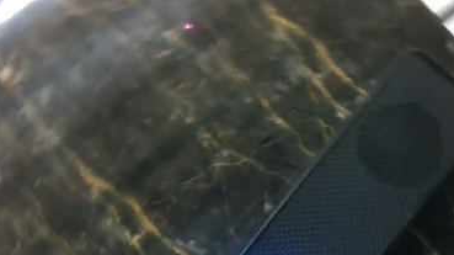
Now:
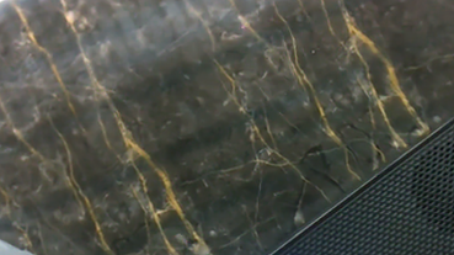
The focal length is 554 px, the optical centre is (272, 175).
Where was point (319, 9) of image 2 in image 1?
[238, 6]
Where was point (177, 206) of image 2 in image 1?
[152, 227]
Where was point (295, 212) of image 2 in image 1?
[264, 203]
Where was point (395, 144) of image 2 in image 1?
[340, 115]
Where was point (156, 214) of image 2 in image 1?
[135, 240]
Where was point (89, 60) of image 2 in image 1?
[32, 111]
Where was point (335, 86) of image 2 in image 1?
[272, 76]
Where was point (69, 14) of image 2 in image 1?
[4, 70]
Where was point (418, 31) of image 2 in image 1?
[335, 3]
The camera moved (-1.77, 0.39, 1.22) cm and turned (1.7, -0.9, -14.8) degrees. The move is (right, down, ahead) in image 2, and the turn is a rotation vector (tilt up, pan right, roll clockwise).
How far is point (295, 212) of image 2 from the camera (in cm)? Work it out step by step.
Match in image 1: (264, 203)
Lens distortion: small
With the camera's turn undone = (264, 203) rotated by (-1.7, 0.9, 14.8) degrees = (264, 217)
Shift in x = 264 - 295 = -31 px
Pixels from centre = 264 - 272 = -8 px
Depth = (focal length · move right - pixels from centre · move ahead) / shift = (554 · (-1.77) - (-8) · 1.22) / (-31) = (-980.58 - (-9.76)) / (-31) = -970.82 / (-31) = 31.3 cm
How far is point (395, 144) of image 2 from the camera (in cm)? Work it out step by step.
Match in image 1: (340, 115)
Lens distortion: small
With the camera's turn undone = (340, 115) rotated by (-1.7, 0.9, 14.8) degrees = (360, 152)
Shift in x = 360 - 395 = -35 px
Pixels from centre = 360 - 272 = 88 px
Depth = (focal length · move right - pixels from centre · move ahead) / shift = (554 · (-1.77) - 88 · 1.22) / (-35) = (-980.58 - 107.36) / (-35) = -1087.94 / (-35) = 31.1 cm
